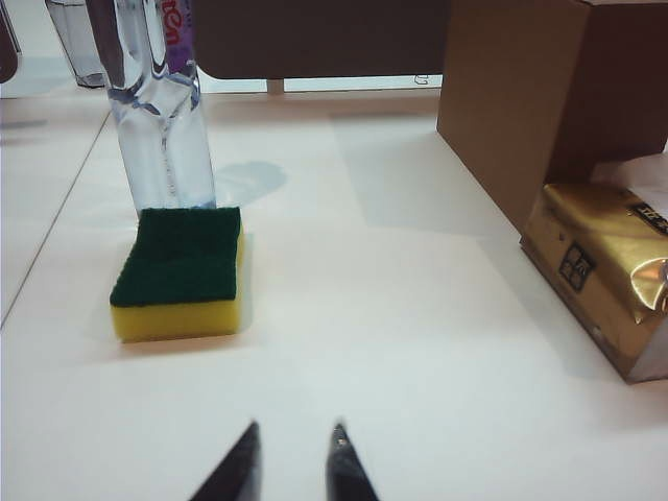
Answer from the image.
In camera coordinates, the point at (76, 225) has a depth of 383mm.
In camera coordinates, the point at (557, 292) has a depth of 329mm.
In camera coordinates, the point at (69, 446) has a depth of 231mm.
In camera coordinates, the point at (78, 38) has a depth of 596mm.
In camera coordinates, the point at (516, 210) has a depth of 395mm.
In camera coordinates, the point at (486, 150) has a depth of 440mm.
